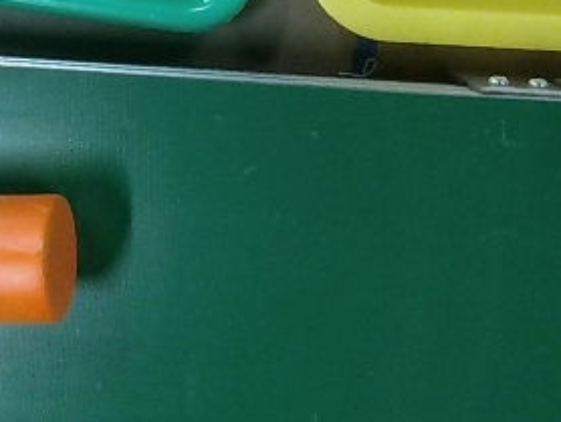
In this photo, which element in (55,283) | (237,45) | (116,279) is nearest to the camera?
(55,283)

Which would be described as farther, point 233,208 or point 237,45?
point 237,45

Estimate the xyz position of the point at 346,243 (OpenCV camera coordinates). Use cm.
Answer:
(2.5, 1.2, 35.5)

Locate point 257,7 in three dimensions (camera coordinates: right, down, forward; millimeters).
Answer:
(-10, -88, 400)

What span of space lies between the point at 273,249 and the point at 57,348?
93 mm

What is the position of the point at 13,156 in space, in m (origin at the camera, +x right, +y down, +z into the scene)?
(-0.100, -0.021, 0.351)

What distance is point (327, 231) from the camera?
354 mm

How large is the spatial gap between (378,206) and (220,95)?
7.2cm

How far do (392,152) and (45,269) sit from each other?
0.13 metres

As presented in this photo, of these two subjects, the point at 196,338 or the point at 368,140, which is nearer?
the point at 368,140

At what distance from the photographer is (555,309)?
360mm

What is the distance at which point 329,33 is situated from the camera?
40.2 centimetres

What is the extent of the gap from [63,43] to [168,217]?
10.4 centimetres

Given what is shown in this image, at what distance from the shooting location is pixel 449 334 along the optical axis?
36.3 cm

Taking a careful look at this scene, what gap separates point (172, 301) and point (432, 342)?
4.00 inches

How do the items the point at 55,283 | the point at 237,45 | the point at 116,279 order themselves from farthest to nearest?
the point at 237,45
the point at 116,279
the point at 55,283

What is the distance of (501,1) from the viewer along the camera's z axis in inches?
15.09

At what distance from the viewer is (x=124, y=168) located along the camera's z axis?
1.149ft

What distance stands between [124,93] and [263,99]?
0.05 m

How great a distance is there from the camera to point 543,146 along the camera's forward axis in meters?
0.34

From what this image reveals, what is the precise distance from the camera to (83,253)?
360 millimetres

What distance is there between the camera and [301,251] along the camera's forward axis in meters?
0.36
